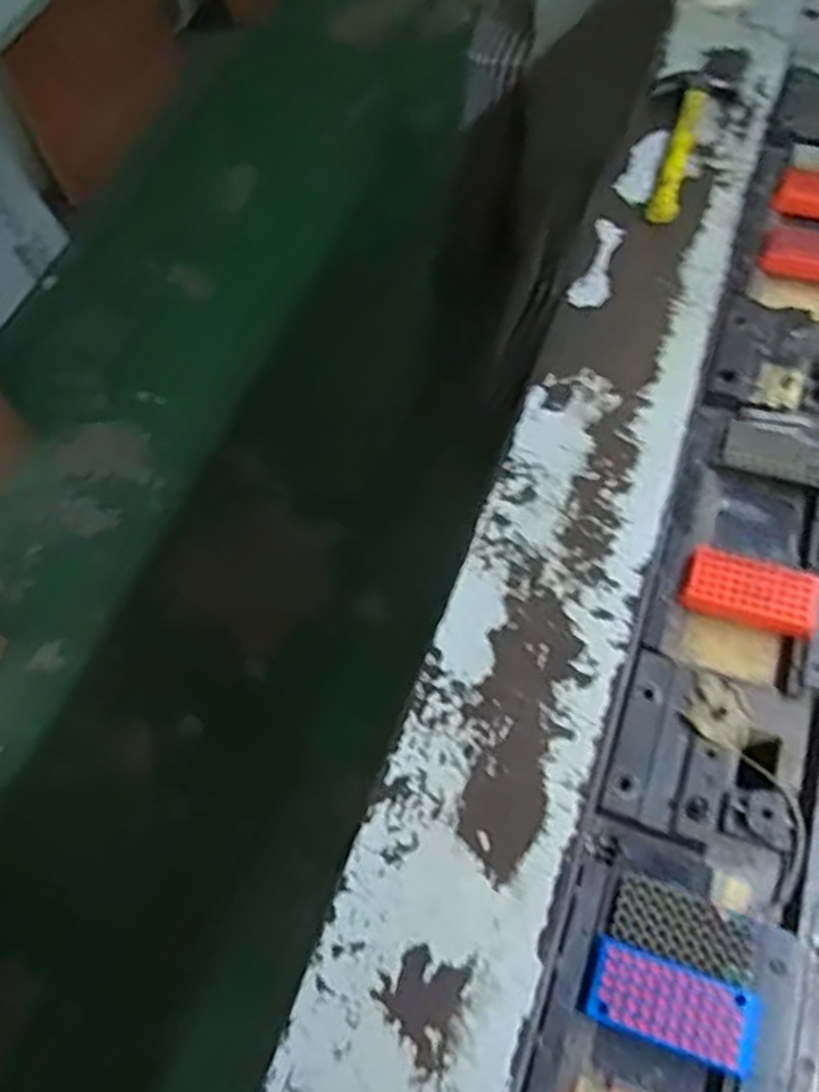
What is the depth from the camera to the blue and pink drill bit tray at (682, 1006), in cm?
63.8
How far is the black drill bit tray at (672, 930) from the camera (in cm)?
66.4
